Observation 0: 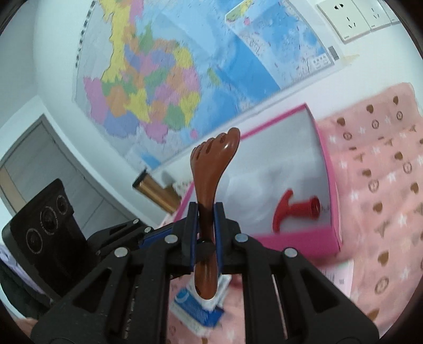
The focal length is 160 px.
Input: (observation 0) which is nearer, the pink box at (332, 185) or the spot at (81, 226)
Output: The pink box at (332, 185) is closest.
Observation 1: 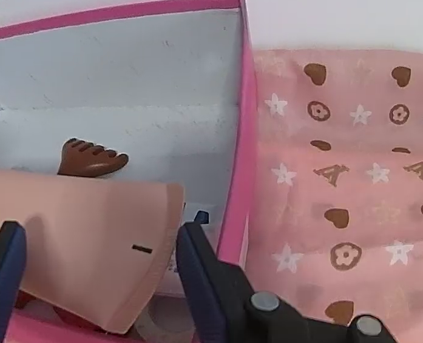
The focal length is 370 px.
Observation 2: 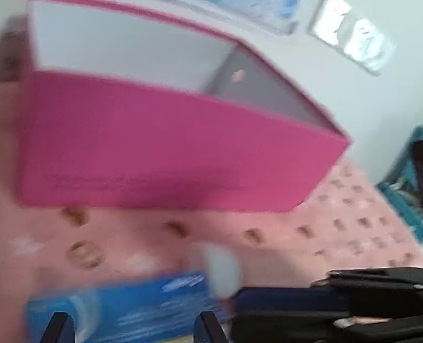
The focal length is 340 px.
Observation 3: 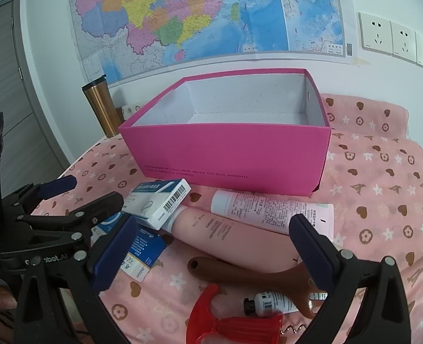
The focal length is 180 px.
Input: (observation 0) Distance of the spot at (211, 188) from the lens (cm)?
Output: 11.9cm, roughly.
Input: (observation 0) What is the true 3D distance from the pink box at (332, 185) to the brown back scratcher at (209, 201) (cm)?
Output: 12.6cm
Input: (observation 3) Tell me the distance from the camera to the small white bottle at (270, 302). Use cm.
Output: 11.9cm, roughly.
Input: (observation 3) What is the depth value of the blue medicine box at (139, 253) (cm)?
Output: 17.7cm from the camera.
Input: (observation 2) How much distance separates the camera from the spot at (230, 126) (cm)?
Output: It's about 24.2cm away.
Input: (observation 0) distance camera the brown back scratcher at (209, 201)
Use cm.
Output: That's 11.8cm.
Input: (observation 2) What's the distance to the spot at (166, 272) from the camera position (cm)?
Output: That's 22.2cm.
